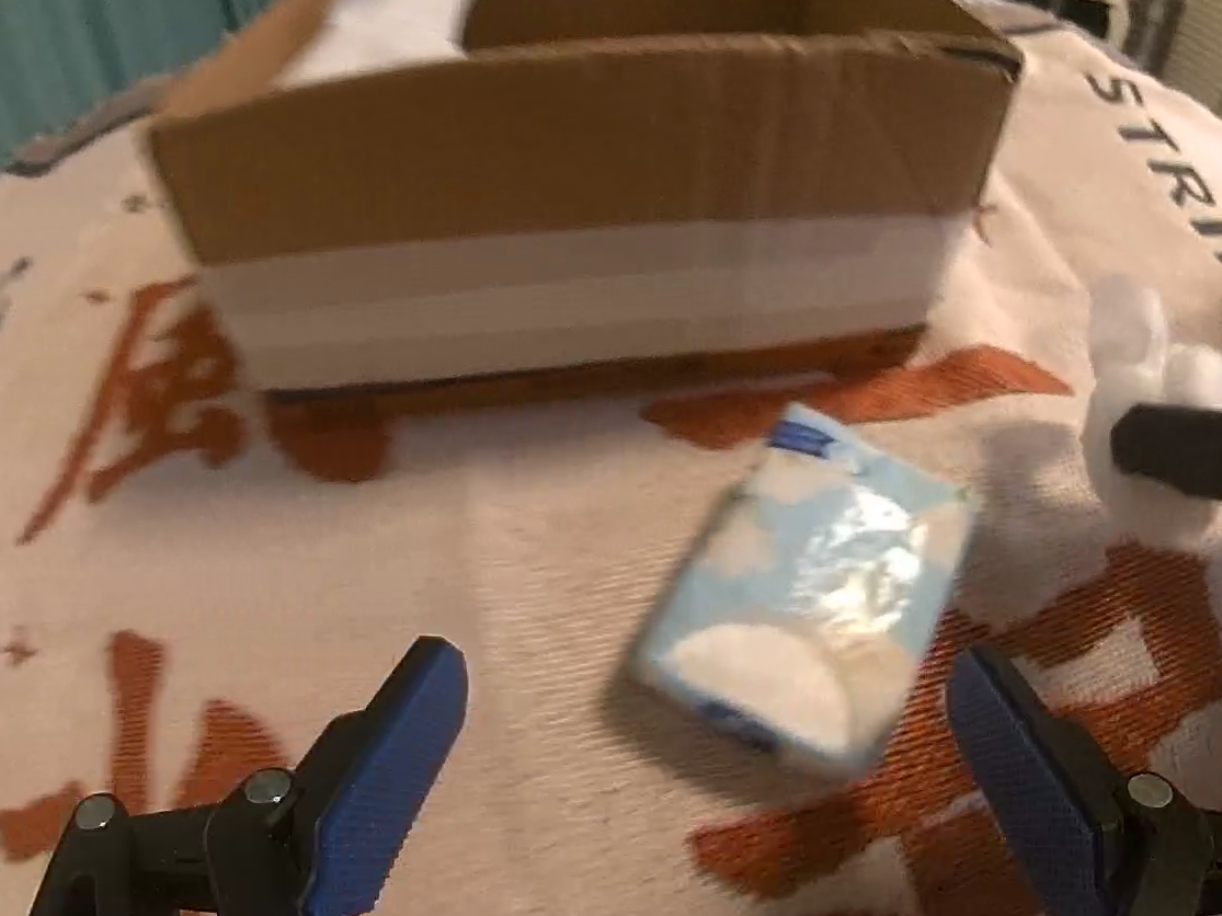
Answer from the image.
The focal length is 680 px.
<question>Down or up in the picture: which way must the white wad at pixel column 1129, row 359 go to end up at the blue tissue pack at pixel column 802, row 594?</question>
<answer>Down</answer>
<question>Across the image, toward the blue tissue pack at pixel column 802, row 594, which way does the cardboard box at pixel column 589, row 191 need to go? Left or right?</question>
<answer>Right</answer>
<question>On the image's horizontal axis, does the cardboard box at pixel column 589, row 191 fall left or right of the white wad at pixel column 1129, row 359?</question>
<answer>Left</answer>
